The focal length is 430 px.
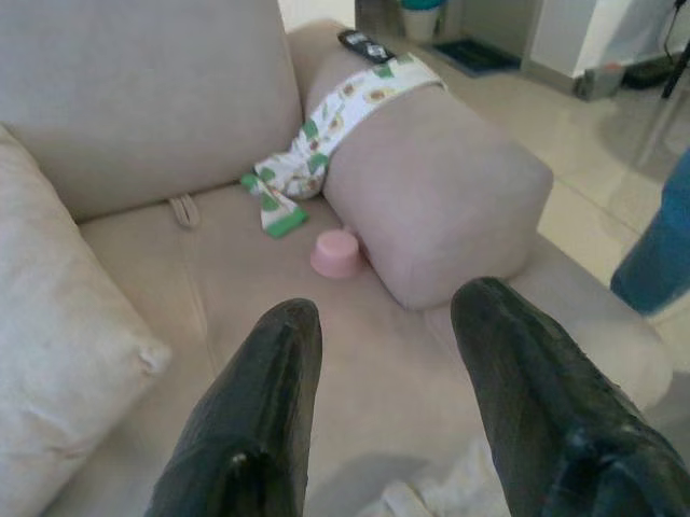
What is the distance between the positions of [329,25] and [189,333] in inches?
27.91

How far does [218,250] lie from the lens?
680 mm

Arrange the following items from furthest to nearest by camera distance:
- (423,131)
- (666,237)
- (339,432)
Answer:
1. (666,237)
2. (423,131)
3. (339,432)

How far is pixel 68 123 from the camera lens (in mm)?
669

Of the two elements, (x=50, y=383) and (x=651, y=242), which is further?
(x=651, y=242)

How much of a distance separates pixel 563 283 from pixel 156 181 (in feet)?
2.245

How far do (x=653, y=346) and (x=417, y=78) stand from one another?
528 mm

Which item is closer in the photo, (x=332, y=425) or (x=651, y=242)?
(x=332, y=425)

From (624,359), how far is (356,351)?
0.342m

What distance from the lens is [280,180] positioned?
0.765 m

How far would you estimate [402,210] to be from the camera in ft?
1.856

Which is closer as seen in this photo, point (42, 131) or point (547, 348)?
point (547, 348)

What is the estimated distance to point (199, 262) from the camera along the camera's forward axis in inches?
26.06

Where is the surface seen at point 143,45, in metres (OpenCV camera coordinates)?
(-0.317, -0.345, 0.672)

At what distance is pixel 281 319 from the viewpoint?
0.083m

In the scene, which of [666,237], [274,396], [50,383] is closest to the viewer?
[274,396]

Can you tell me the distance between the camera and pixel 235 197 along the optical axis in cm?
77.6

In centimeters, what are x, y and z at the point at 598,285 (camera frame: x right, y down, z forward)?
(37.3, 3.2, 63.1)

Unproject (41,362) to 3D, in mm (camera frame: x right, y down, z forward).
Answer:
(-265, 86, 373)

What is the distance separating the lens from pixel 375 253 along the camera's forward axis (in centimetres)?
61.7

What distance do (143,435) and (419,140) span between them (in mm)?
504

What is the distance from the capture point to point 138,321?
1.361ft

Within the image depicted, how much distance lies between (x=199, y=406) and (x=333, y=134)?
69.0 cm
